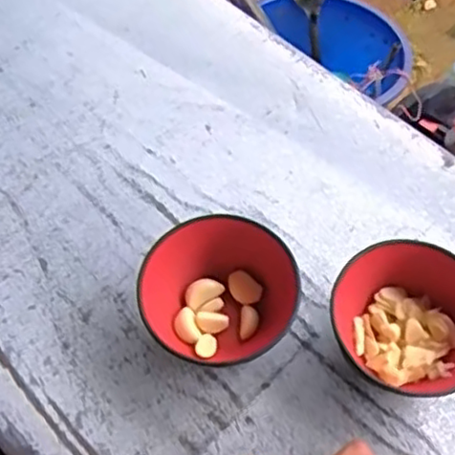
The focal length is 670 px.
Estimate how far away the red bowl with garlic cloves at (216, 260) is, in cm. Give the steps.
Endpoints: (137, 290), (301, 290)
Real size ≈ 11.6 cm
Apparent size = 301 - 137 = 164 px
Distance = focal length × real size / apparent size = 670 × 11.6 / 164 = 47.4 cm
